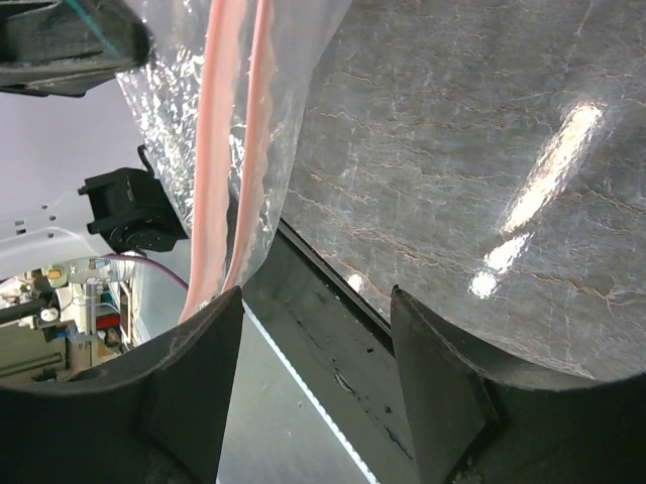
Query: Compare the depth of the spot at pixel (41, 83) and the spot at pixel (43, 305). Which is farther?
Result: the spot at pixel (43, 305)
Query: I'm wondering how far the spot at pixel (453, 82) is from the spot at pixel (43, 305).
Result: 143.3 cm
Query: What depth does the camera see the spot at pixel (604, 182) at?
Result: 19.9 cm
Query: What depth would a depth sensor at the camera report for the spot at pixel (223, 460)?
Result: 61.1 cm
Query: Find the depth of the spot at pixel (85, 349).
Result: 573.7 cm
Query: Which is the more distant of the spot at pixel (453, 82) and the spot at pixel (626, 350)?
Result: the spot at pixel (453, 82)
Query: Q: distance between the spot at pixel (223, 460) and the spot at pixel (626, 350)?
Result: 58.7 cm
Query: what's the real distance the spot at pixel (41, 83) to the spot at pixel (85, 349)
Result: 670.6 cm
